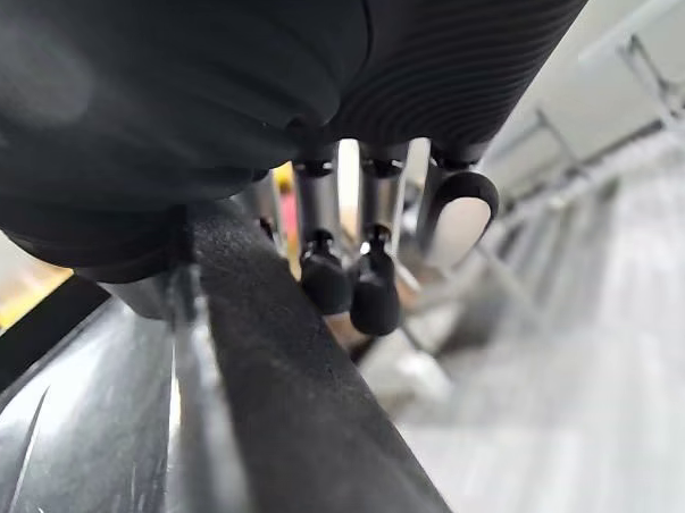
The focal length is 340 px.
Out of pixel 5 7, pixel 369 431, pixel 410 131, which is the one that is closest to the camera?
pixel 5 7

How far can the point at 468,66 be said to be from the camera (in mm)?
66

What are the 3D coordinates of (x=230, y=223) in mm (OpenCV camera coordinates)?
(-33, -10, 99)

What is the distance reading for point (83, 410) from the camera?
12.6 centimetres

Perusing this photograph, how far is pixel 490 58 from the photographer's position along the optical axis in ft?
0.214

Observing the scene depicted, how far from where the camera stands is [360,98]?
74 mm

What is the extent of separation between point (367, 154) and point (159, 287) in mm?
76

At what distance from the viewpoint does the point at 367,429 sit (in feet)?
0.200

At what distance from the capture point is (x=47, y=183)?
5.8cm

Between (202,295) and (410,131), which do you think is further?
(410,131)

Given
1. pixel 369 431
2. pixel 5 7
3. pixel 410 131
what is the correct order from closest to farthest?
pixel 5 7 < pixel 369 431 < pixel 410 131

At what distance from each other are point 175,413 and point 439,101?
0.077 meters

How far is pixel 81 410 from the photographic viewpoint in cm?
12.6

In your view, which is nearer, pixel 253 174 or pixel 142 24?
pixel 142 24

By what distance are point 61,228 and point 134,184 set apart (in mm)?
22

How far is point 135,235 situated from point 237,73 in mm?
51

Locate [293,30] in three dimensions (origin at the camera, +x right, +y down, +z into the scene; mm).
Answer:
(-7, -32, 50)

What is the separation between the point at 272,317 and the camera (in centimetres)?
7.0

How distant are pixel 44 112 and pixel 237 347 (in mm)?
43

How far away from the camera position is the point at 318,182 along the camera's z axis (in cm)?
12.3

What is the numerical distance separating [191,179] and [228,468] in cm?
5.3

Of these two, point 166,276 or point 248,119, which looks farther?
point 166,276

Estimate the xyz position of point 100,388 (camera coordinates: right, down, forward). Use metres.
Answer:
(-0.089, 0.049, 0.122)
